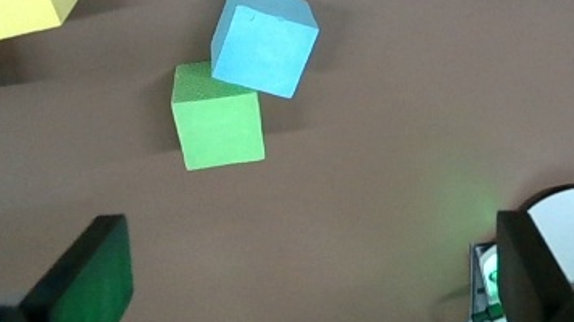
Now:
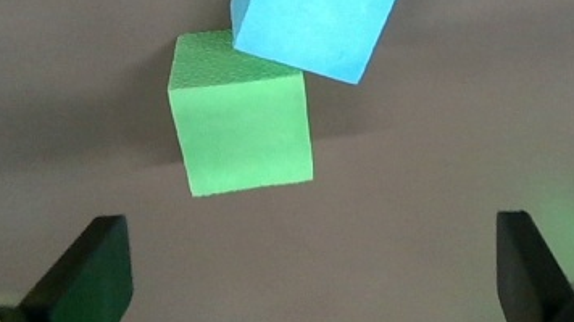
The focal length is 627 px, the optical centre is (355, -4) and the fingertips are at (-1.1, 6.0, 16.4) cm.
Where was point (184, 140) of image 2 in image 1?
[181, 135]
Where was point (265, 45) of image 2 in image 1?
[231, 75]
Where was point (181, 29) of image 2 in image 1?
[179, 61]
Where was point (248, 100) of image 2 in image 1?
[221, 109]
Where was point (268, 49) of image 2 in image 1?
[233, 77]
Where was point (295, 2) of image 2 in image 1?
[250, 49]
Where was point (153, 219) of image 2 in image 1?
[161, 187]
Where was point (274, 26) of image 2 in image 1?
[237, 64]
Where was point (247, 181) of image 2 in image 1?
[222, 160]
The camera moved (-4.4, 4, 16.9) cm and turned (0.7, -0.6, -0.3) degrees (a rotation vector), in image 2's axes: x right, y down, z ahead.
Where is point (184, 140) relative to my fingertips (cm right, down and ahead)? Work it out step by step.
Same point in image 1: (181, 135)
Lens distortion: small
Without the rotation = (181, 135) rotated by (-0.7, 0.6, 0.3) degrees = (187, 142)
Disparity in x = 187 - 184 = 3 px, too small to triangulate
Depth by eye: about 28.0 cm
Right of the camera = (x - centre x) * depth / focal length = (184 - 355) * 28.0 / 627 = -7.6 cm
Down from the camera = (y - centre y) * depth / focal length = (140 - (-4)) * 28.0 / 627 = 6.4 cm
From the fingertips = (right, down, depth) - fingertips = (-7.6, 6.4, 28.0) - (-1.1, 6.0, 16.4) = (-6.5, 0.4, 11.6) cm
Would the fingertips close on that exact spot? no
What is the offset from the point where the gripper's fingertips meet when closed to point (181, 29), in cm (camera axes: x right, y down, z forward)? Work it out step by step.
Same point in image 1: (179, 61)
Lens distortion: small
Without the rotation = (179, 61) rotated by (-0.7, 0.6, 0.3) degrees = (185, 68)
Disparity in y = 68 - 29 = 39 px
Pixels from centre = 68 - (-4) = 72 px
Depth = (focal length * move down - pixels from centre * move ahead) / disparity = (627 * 4 - 72 * 16.9) / 39 = (2508 - 1216.8) / 39 = 1291.2 / 39 = 33.1 cm
Right of the camera = (x - centre x) * depth / focal length = (181 - 355) * 33.1 / 627 = -9.2 cm
Down from the camera = (y - centre y) * depth / focal length = (29 - (-4)) * 33.1 / 627 = 1.7 cm
From the fingertips = (right, down, depth) - fingertips = (-9.2, 1.7, 33.1) - (-1.1, 6.0, 16.4) = (-8.1, -4.3, 16.7) cm
Would the fingertips close on that exact spot? no
